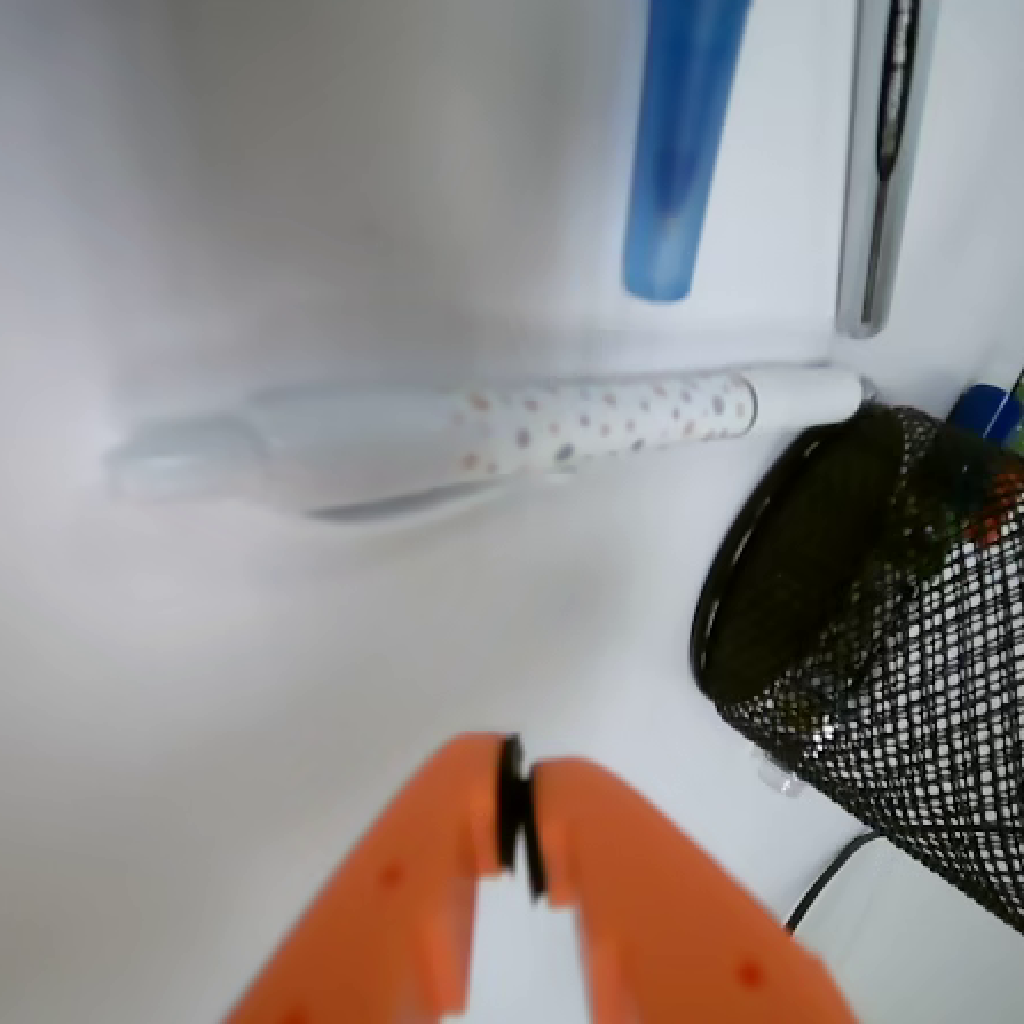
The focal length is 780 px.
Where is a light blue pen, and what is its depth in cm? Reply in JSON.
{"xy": [676, 136], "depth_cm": 9.5}
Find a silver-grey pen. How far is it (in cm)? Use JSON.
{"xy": [883, 159], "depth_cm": 13.5}
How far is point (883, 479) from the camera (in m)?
0.178
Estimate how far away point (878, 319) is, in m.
0.165
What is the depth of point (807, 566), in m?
0.174
